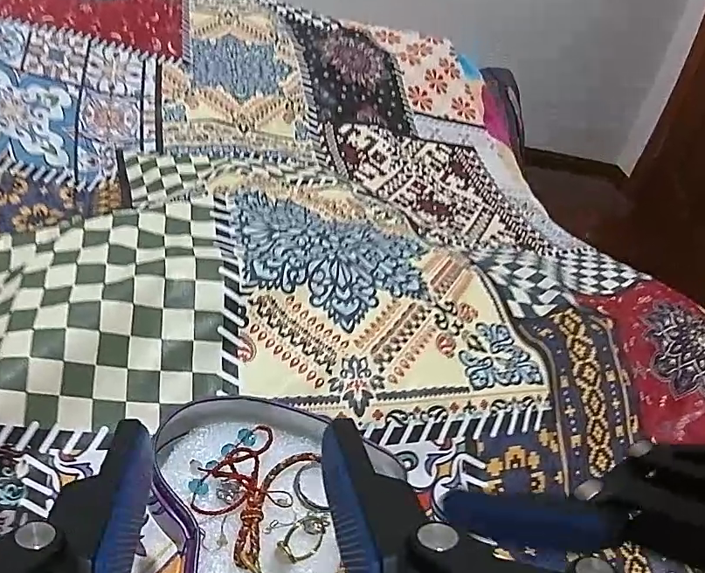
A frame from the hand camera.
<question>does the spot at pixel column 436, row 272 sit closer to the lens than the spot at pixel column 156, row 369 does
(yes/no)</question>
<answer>No</answer>
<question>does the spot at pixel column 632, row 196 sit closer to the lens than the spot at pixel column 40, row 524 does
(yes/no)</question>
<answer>No</answer>
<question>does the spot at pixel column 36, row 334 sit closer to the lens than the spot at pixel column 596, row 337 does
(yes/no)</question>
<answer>Yes</answer>
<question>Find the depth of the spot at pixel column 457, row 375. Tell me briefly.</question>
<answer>Maybe 10.7 inches.</answer>
